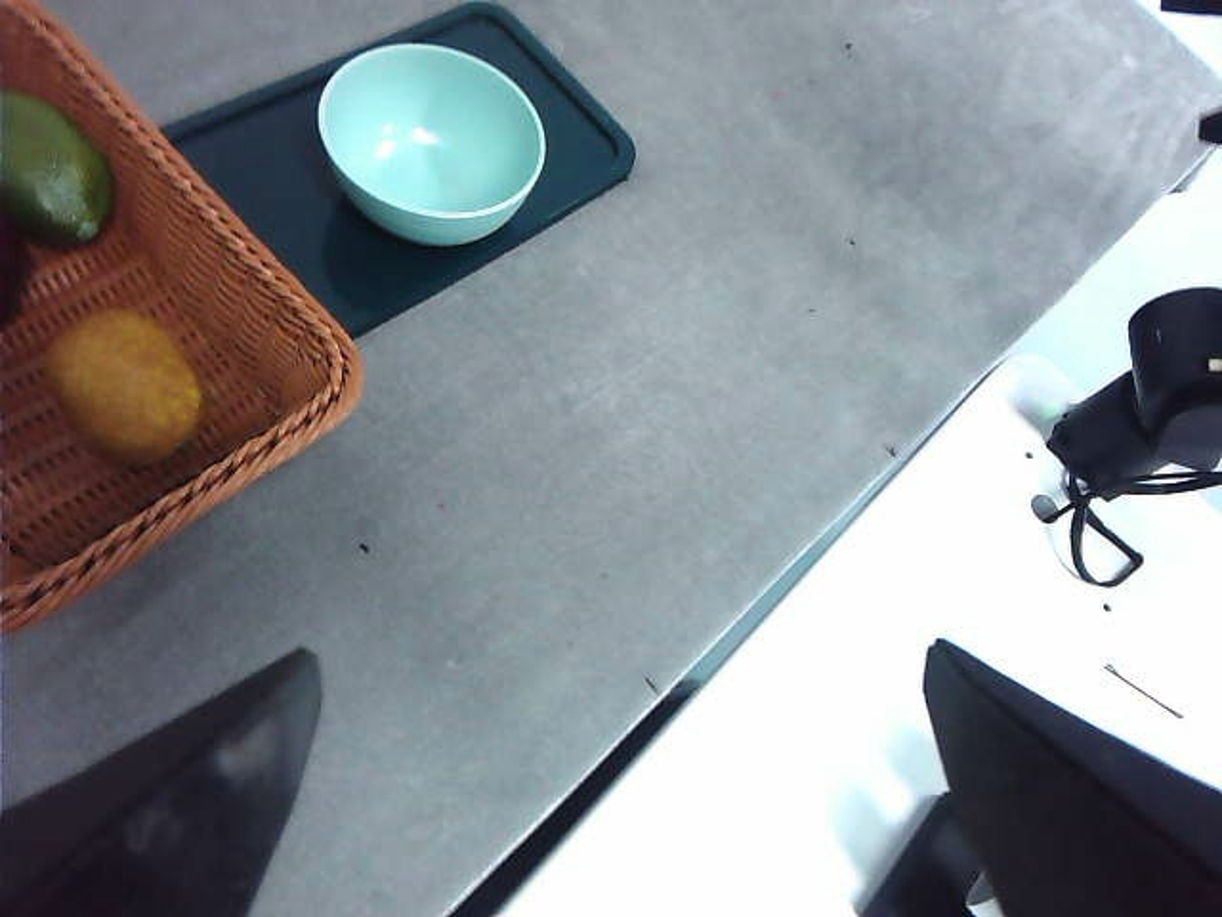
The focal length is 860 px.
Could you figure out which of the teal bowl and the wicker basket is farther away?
I think the teal bowl.
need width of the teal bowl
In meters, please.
I'd say 0.122 m.
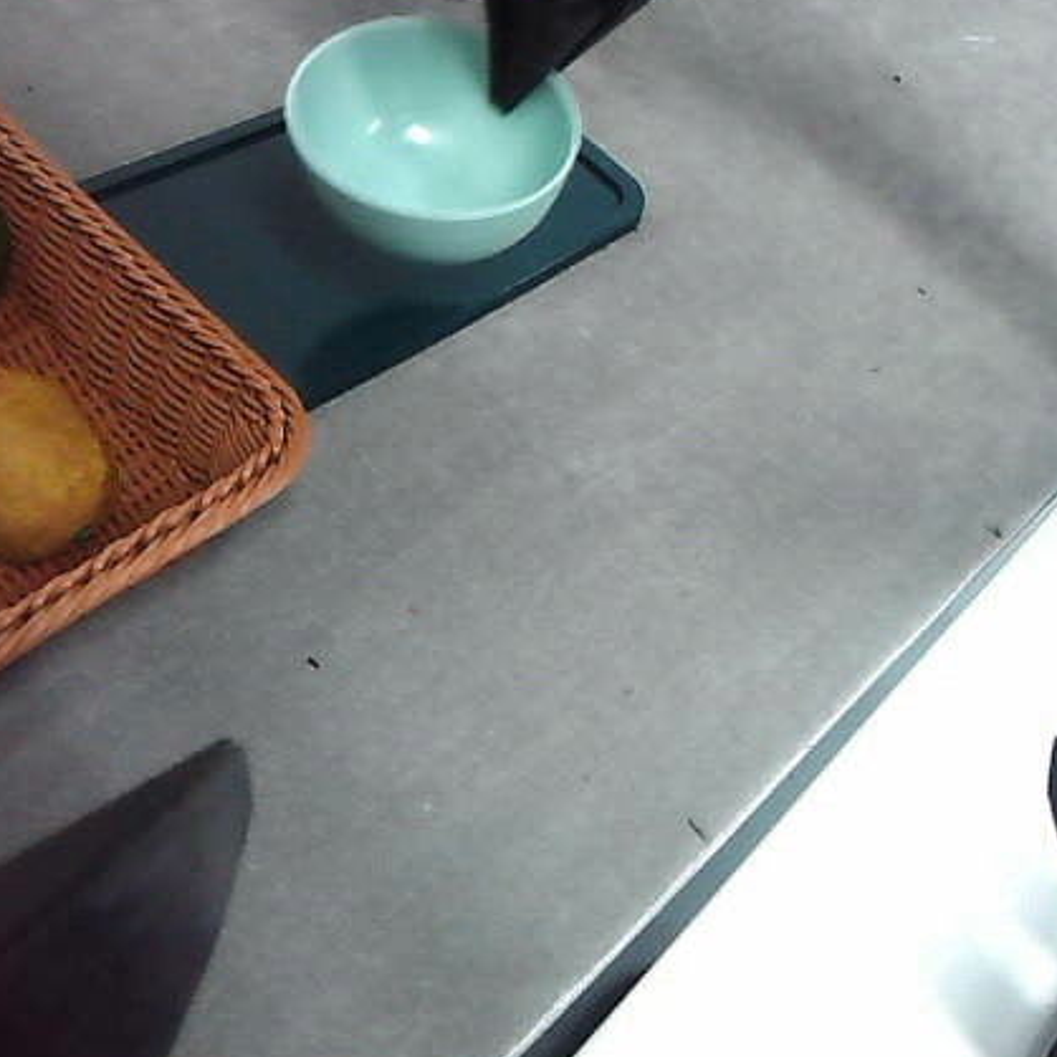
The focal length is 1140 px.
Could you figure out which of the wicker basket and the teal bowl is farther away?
I think the teal bowl.
